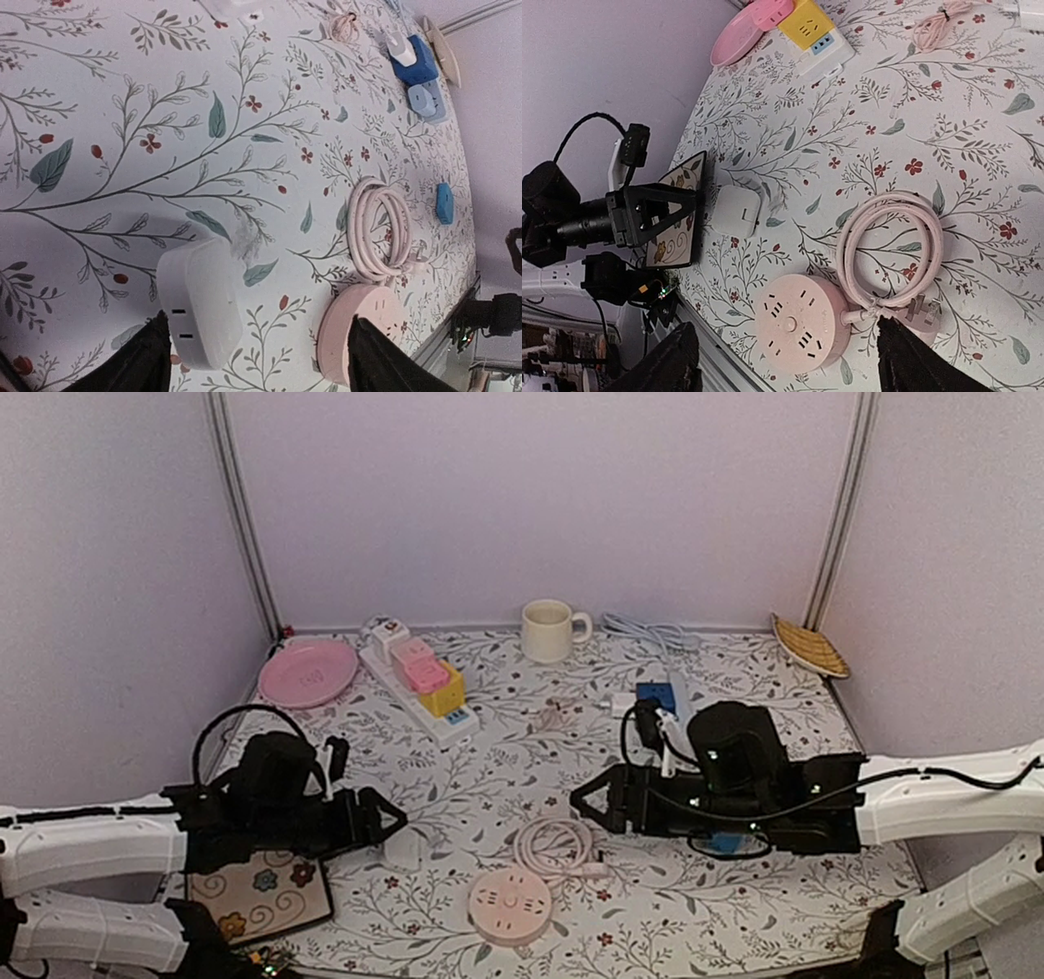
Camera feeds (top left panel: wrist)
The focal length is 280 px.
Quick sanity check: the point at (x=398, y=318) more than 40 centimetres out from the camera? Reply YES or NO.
NO
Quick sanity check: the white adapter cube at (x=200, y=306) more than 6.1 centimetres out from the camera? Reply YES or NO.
YES
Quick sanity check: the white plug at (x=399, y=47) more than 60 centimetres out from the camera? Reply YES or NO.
NO
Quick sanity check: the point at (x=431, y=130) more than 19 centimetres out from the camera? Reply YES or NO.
YES
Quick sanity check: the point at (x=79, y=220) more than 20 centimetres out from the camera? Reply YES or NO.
NO
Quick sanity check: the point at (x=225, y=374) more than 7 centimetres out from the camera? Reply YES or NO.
YES
